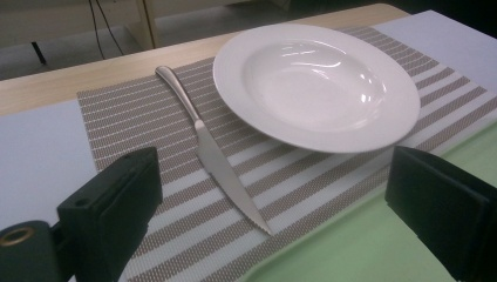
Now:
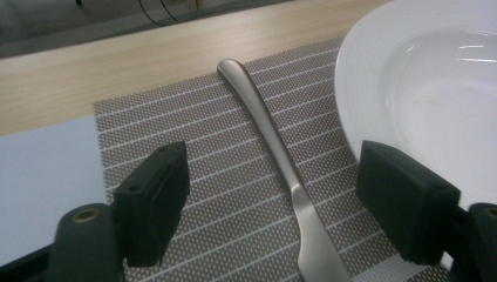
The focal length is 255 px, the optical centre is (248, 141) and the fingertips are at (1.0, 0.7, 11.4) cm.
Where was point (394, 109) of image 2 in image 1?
[254, 82]
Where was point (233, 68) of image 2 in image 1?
[165, 70]
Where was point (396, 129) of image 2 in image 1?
[254, 90]
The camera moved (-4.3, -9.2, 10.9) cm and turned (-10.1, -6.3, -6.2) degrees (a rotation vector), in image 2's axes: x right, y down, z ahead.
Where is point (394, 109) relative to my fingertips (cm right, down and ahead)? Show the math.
In image 1: (254, 82)
Lens distortion: small
Without the rotation = (254, 82) rotated by (10.1, 6.3, 6.2) degrees = (293, 34)
Parallax in x = 293 − 394 = -101 px
Pixels from centre = 293 − 248 = 45 px
Depth = (focal length × move right − pixels from centre × move ahead) ÷ parallax = (255 × (-4.3) − 45 × 10.9) ÷ (-101) = (-1096.5 − 490.5) ÷ (-101) = -1587 ÷ (-101) = 15.7 cm
Right of the camera = (x − centre x) × depth ÷ focal length = (394 − 248) × 15.7 ÷ 255 = 9.0 cm
Down from the camera = (y − centre y) × depth ÷ focal length = (109 − 141) × 15.7 ÷ 255 = -2.0 cm
Offset = (right, down, depth) − fingertips = (9.0, -2.0, 15.7) − (1.0, 0.7, 11.4) = (8.0, -2.7, 4.3) cm
Would closing now pinch that exact spot? no
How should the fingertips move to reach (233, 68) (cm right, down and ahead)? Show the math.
In image 1: (165, 70)
Lens distortion: small
Without the rotation = (165, 70) rotated by (10.1, 6.3, 6.2) degrees = (201, 14)
Parallax in y = 14 − 68 = -54 px
Pixels from centre = 14 − 141 = -127 px
Depth = (focal length × move down − pixels from centre × move ahead) ÷ parallax = (255 × (-9.2) − (-127) × 10.9) ÷ (-54) = (-2346 − (-1384.3)) ÷ (-54) = -961.7 ÷ (-54) = 17.8 cm
Right of the camera = (x − centre x) × depth ÷ focal length = (233 − 248) × 17.8 ÷ 255 = -1.0 cm
Down from the camera = (y − centre y) × depth ÷ focal length = (68 − 141) × 17.8 ÷ 255 = -5.1 cm
Offset = (right, down, depth) − fingertips = (-1.0, -5.1, 17.8) − (1.0, 0.7, 11.4) = (-2.0, -5.8, 6.4) cm
Would closing now pinch that exact spot? no
